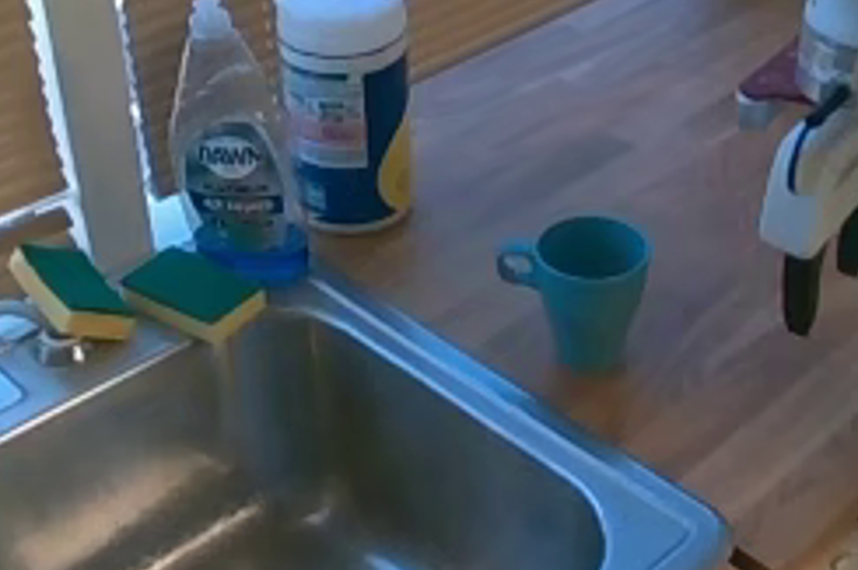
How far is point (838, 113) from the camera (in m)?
0.876
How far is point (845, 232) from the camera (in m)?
1.016
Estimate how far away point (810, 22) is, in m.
0.876
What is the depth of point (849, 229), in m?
1.013
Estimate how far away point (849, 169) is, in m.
0.891
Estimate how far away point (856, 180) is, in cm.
90.5
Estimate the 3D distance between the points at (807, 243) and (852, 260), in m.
0.172
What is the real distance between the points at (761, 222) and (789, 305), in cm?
10.6
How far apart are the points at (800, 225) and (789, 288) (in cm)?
9.8
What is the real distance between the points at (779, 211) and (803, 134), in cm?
5.3
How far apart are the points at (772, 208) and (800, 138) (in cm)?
5.5
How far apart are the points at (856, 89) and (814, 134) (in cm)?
4.2
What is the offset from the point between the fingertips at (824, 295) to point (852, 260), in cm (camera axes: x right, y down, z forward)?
2.6, -2.3, 2.1
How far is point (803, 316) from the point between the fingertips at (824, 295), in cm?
5.4
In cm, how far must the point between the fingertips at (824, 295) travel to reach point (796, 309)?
5.5
